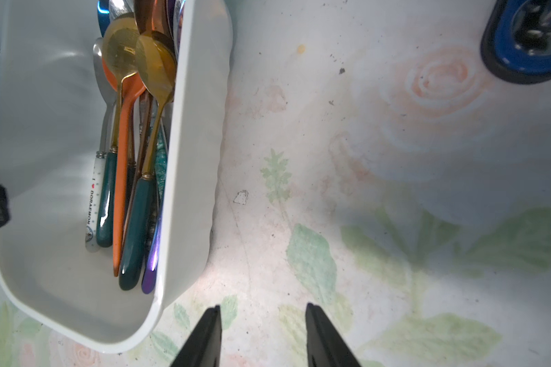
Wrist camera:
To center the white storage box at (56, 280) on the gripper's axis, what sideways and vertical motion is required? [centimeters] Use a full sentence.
The gripper should go 15.2 cm to the left and 5.2 cm down.

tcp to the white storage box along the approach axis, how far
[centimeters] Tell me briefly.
About 6.1 cm.

